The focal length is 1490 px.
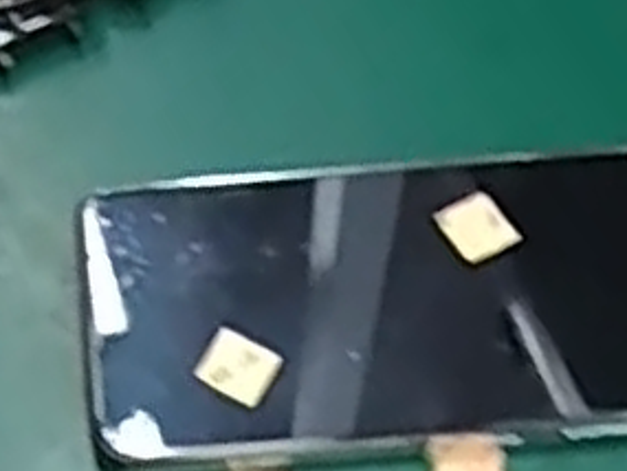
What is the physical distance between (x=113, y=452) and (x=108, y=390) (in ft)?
0.052

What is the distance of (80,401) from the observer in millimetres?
361

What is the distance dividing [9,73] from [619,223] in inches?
6.63

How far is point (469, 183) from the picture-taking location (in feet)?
1.298

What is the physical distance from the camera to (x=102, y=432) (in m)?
0.355

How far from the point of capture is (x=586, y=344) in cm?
37.6

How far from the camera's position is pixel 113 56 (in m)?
0.421

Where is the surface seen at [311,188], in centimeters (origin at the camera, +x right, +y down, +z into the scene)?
(-0.1, -1.2, 38.8)

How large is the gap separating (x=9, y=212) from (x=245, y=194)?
0.208 ft

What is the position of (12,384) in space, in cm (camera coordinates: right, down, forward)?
(-7.5, 3.7, 36.6)

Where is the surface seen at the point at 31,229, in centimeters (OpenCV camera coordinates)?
(-7.5, -0.2, 39.1)

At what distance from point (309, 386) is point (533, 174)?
0.282 ft

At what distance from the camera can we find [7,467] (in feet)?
1.160

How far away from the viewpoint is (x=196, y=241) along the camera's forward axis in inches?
15.02

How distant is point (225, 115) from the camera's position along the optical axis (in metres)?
0.422

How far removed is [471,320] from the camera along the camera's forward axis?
0.378 meters

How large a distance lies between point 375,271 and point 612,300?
60 millimetres
